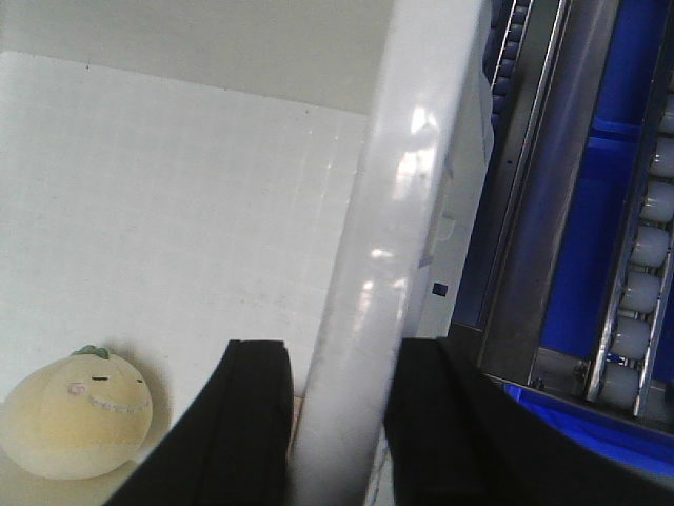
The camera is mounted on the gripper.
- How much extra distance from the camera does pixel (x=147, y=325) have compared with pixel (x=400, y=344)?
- 25.2 centimetres
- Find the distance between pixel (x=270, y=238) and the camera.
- 33.5 centimetres
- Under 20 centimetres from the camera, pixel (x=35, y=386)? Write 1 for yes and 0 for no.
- 0
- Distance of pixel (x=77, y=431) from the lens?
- 28.6 centimetres
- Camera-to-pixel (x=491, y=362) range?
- 37.5 centimetres
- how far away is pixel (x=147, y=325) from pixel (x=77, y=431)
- 8.1 centimetres
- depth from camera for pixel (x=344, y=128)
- 33.6 centimetres
